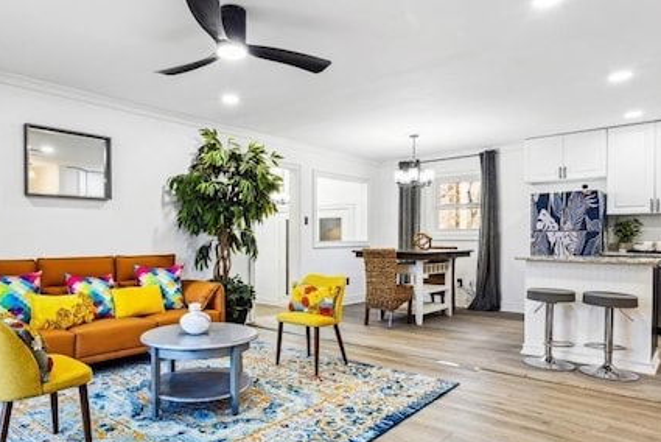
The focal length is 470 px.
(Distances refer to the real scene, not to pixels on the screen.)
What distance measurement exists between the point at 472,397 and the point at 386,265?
2.55 meters

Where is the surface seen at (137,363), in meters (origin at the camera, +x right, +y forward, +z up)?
(-1.75, 4.01, -1.29)

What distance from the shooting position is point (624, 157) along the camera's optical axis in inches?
252

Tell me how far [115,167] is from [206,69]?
1.59 metres

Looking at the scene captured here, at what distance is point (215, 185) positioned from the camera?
16.5ft

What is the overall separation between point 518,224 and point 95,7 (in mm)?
6356

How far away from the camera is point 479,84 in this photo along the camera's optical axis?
4.66 meters

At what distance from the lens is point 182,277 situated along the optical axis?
5.40 meters

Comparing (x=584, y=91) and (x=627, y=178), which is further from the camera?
(x=627, y=178)

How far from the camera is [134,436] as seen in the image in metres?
2.52

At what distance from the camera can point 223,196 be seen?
16.8ft

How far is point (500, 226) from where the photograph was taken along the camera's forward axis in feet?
24.5

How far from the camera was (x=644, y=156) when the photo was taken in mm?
6297

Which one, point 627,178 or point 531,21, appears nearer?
point 531,21

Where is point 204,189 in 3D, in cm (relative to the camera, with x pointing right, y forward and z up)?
(-137, 495, 34)

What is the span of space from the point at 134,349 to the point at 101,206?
1.68m

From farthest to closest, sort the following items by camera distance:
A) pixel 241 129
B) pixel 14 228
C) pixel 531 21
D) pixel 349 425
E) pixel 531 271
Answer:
pixel 241 129 → pixel 531 271 → pixel 14 228 → pixel 531 21 → pixel 349 425

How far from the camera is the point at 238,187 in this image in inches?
201

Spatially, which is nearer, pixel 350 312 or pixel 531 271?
pixel 531 271

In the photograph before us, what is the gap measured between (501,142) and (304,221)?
3150 mm

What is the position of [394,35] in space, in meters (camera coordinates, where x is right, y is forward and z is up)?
(0.44, 3.52, 1.34)

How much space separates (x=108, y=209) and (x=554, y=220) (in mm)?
5599

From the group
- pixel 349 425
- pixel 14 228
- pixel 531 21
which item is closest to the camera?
pixel 349 425
